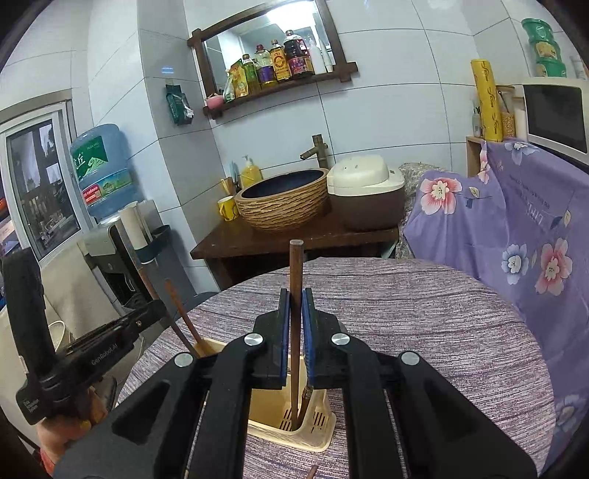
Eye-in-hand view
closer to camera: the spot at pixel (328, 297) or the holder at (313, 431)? holder at (313, 431)
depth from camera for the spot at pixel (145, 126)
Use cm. 69.5
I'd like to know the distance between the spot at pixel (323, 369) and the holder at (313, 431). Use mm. 149
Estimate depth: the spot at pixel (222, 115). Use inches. 39.9
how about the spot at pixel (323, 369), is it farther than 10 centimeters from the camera No
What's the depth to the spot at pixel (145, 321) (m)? 0.153
